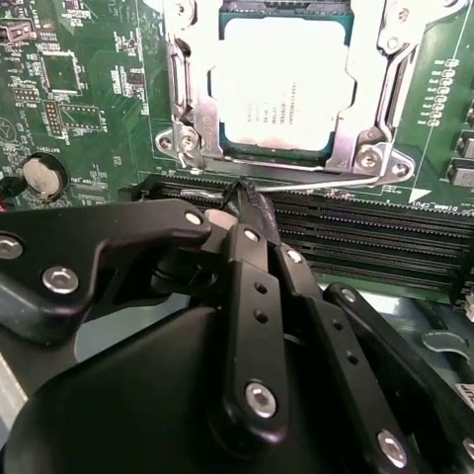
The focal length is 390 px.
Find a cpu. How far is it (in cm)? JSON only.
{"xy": [284, 83], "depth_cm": 13.4}
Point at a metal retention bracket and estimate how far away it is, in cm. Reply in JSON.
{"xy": [378, 110], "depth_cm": 13.2}
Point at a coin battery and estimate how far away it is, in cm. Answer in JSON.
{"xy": [43, 177], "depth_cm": 19.3}
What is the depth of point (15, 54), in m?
0.165
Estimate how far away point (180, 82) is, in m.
0.146
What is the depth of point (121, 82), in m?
0.159
